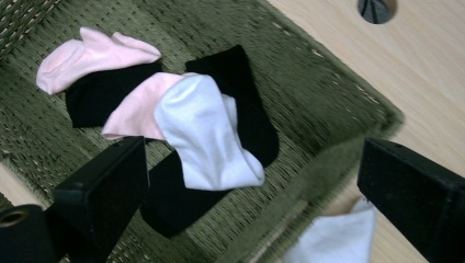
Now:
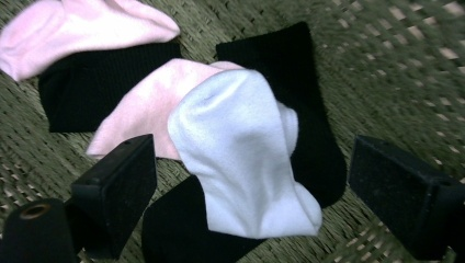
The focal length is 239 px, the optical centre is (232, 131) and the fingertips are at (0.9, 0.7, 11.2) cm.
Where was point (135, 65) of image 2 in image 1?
[132, 78]
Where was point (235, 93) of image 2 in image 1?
[194, 89]
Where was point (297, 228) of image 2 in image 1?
[246, 180]
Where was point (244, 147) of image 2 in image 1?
[202, 121]
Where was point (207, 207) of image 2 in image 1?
[184, 171]
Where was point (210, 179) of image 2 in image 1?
[184, 149]
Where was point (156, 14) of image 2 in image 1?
[145, 45]
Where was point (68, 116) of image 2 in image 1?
[86, 116]
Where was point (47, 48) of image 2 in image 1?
[73, 71]
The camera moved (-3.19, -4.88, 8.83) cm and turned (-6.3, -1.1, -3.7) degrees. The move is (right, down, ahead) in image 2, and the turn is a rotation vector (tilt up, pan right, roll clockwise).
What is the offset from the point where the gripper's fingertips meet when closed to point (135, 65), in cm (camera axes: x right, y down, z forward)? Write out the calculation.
Match in image 1: (132, 78)
Lens distortion: small
Corrected for the turn = (132, 78) rotated by (6.3, 1.1, 3.7) degrees = (139, 44)
Shift in y = 44 − 65 = -21 px
Pixels from centre = 44 − 131 = -87 px
Depth = (focal length × move down − pixels from centre × move ahead) / shift = (239 × (-4.88) − (-87) × 8.83) / (-21) = (-1166.32 − (-768.21)) / (-21) = -398.11 / (-21) = 19.0 cm
Right of the camera = (x − centre x) × depth / focal length = (135 − 232) × 19.0 / 239 = -7.7 cm
Down from the camera = (y − centre y) × depth / focal length = (65 − 131) × 19.0 / 239 = -5.2 cm
Offset = (right, down, depth) − fingertips = (-7.7, -5.2, 19.0) − (0.9, 0.7, 11.2) = (-8.6, -5.9, 7.8) cm
Would the fingertips close on that exact spot? no
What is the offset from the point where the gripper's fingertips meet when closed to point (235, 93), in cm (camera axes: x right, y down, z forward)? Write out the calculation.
Match in image 1: (194, 89)
Lens distortion: small
Corrected for the turn = (194, 89) rotated by (6.3, 1.1, 3.7) degrees = (201, 59)
Shift in x = 201 − 235 = -34 px
Pixels from centre = 201 − 232 = -31 px
Depth = (focal length × move right − pixels from centre × move ahead) / shift = (239 × (-3.19) − (-31) × 8.83) / (-34) = (-762.41 − (-273.73)) / (-34) = -488.68 / (-34) = 14.4 cm
Right of the camera = (x − centre x) × depth / focal length = (235 − 232) × 14.4 / 239 = 0.2 cm
Down from the camera = (y − centre y) × depth / focal length = (93 − 131) × 14.4 / 239 = -2.3 cm
Offset = (right, down, depth) − fingertips = (0.2, -2.3, 14.4) − (0.9, 0.7, 11.2) = (-0.7, -3.0, 3.2) cm
Would the fingertips close on that exact spot? no
